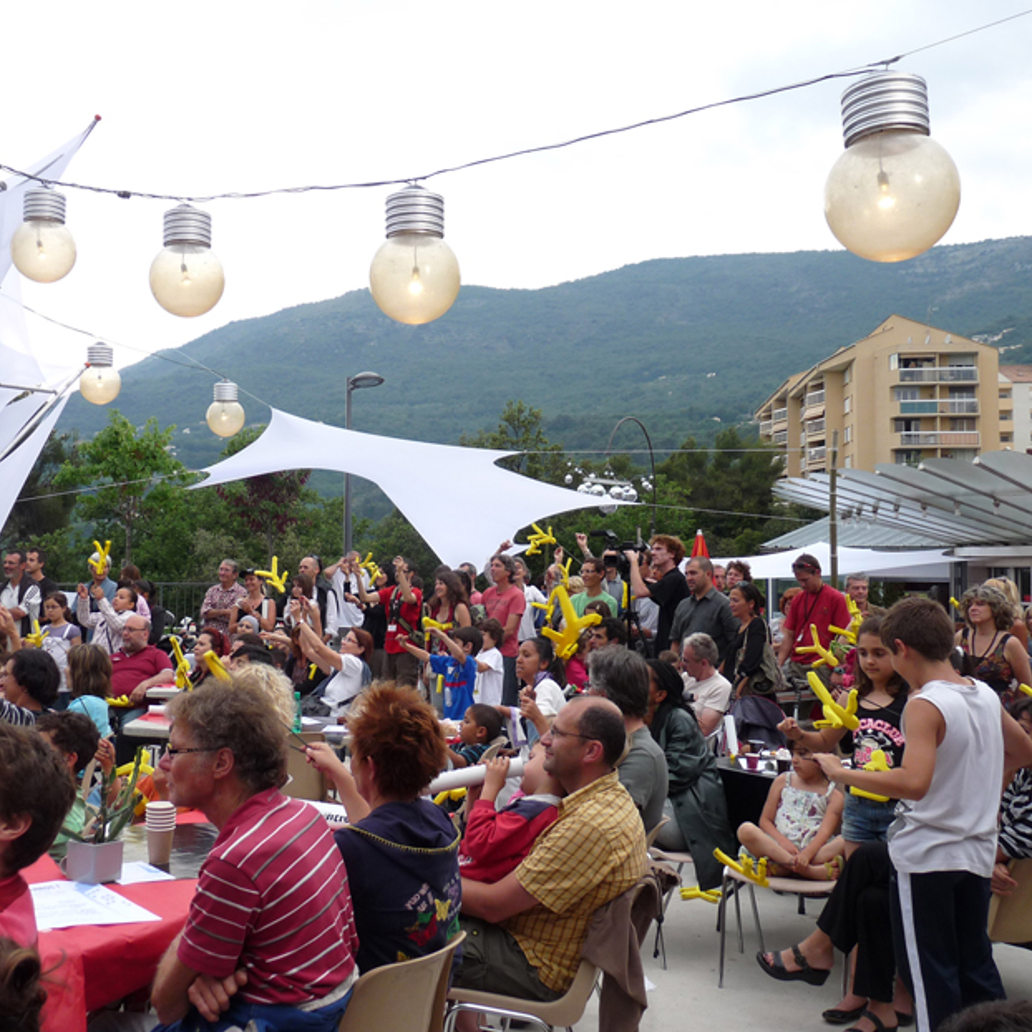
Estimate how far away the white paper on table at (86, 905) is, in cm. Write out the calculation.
Edge pixels: (36, 927), (159, 916)
True span ≈ 31.6 cm
Apparent span = √((159 − 36)² + (927 − 916)²) = 123 px
Focal length ≈ 1070 px
Depth = focal length × true span / apparent span = 1070 × 31.6 / 123 = 274.9 cm
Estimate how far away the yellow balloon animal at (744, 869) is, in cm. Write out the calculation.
Edge pixels: (712, 854), (768, 868)
True span ≈ 23.1 cm
Apparent span = √((768 − 712)² + (868 − 854)²) = 58 px
Depth = focal length × true span / apparent span = 1070 × 23.1 / 58 = 426.2 cm
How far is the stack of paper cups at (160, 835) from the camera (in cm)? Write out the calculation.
Edge pixels: (162, 800), (156, 867)
True span ≈ 20.1 cm
Apparent span = √((162 − 156)² + (867 − 800)²) = 67 px
Depth = focal length × true span / apparent span = 1070 × 20.1 / 67 = 321.0 cm
